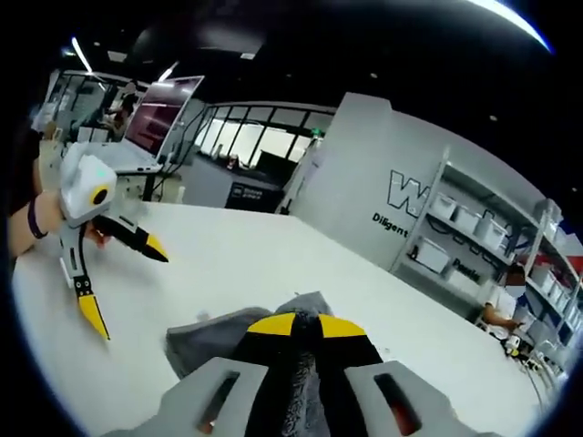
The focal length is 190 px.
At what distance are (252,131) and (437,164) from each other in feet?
13.50

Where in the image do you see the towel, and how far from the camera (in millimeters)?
(214, 332), 194 millimeters

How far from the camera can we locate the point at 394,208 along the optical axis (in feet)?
7.63

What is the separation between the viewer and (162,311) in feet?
0.64

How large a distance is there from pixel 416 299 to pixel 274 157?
3.75m

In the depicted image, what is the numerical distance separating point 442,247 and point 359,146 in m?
1.77

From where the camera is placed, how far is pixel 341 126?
2.50m

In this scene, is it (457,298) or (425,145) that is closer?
(457,298)

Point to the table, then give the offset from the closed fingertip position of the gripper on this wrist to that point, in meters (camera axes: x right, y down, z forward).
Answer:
(255,264), offset (-0.124, 0.033, 0.319)

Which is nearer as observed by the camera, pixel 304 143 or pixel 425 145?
pixel 425 145

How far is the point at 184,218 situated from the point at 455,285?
2.37 meters

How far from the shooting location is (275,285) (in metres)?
0.40

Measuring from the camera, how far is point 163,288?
23.5cm

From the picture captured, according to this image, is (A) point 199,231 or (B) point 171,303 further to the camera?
(A) point 199,231

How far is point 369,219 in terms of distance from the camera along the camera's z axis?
8.196 ft

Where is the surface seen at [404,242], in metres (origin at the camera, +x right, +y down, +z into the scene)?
(1.312, 0.194, 2.258)

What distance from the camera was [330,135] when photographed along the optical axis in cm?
256.7

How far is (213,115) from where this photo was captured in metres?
5.17

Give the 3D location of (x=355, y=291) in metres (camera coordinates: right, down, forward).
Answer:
(0.155, 0.188, 0.528)
